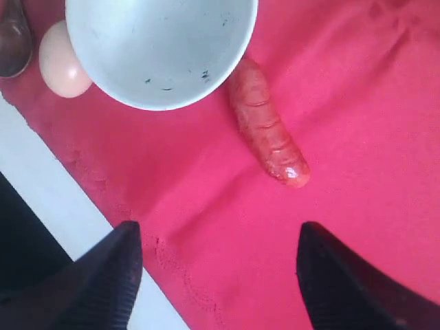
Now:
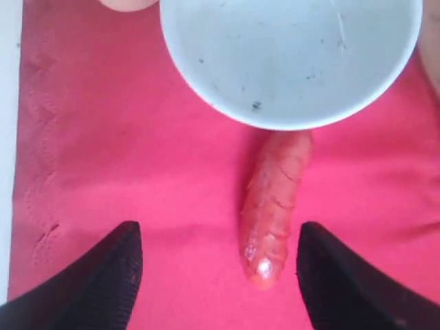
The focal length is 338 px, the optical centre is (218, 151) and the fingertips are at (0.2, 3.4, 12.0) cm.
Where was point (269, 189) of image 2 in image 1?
[250, 123]
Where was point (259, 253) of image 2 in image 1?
[277, 167]
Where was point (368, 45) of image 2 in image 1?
out of view
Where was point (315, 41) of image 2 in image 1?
out of view
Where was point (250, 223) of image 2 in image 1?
[258, 153]
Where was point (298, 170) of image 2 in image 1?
[261, 95]
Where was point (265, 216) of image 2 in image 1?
[262, 142]
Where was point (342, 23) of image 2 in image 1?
out of view
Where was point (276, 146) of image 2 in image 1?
[235, 92]
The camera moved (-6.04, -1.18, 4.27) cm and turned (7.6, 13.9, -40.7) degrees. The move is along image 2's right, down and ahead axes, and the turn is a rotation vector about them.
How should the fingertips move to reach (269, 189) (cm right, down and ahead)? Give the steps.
Match in image 1: (250, 123)
Lens distortion: small
With the camera's turn undone = (250, 123) rotated by (-7.6, -13.9, 40.7) degrees = (169, 164)
Parallax in x = 169 - 269 = -100 px
Pixels from centre = 169 - 218 = -49 px
Depth = (focal length × move right - pixels from centre × move ahead) / parallax = (338 × (-6.04) - (-49) × 4.27) / (-100) = (-2041.52 - (-209.23)) / (-100) = -1832.29 / (-100) = 18.3 cm
Right of the camera = (x - centre x) × depth / focal length = (269 - 218) × 18.3 / 338 = 2.8 cm
Down from the camera = (y - centre y) × depth / focal length = (189 - 151) × 18.3 / 338 = 2.1 cm
Offset = (right, down, depth) - fingertips = (2.8, 2.1, 18.3) - (0.2, 3.4, 12.0) = (2.6, -1.3, 6.3) cm
Between the fingers? no
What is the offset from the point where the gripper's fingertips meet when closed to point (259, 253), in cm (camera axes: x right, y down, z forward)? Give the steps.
Match in image 1: (277, 167)
Lens distortion: small
With the camera's turn undone = (277, 167) rotated by (-7.6, -13.9, 40.7) degrees = (161, 216)
Parallax in x = 161 - 259 = -98 px
Pixels from centre = 161 - 218 = -57 px
Depth = (focal length × move right - pixels from centre × move ahead) / parallax = (338 × (-6.04) - (-57) × 4.27) / (-98) = (-2041.52 - (-243.39)) / (-98) = -1798.13 / (-98) = 18.3 cm
Right of the camera = (x - centre x) × depth / focal length = (259 - 218) × 18.3 / 338 = 2.2 cm
Down from the camera = (y - centre y) × depth / focal length = (253 - 151) × 18.3 / 338 = 5.5 cm
Offset = (right, down, depth) - fingertips = (2.2, 5.5, 18.3) - (0.2, 3.4, 12.0) = (2.0, 2.1, 6.3) cm
Between the fingers? no
